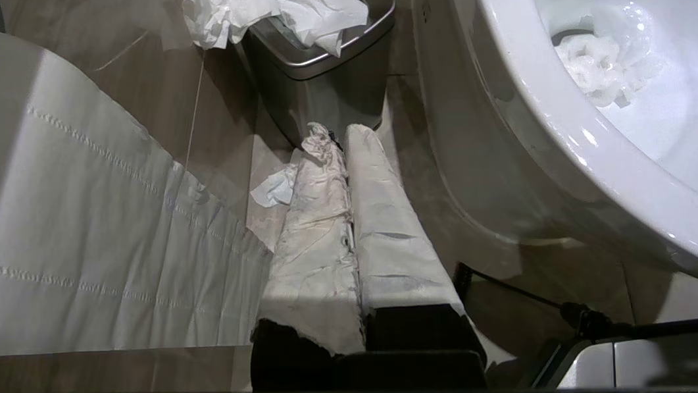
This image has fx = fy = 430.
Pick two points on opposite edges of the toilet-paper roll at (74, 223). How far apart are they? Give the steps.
Physical size ≈ 9.8 cm
Opposite edges: (74, 66), (74, 351)
Size in pixels = 351 - 66 = 285 px
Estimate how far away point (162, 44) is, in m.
0.41
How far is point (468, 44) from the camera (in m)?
0.42
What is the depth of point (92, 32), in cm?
29.8
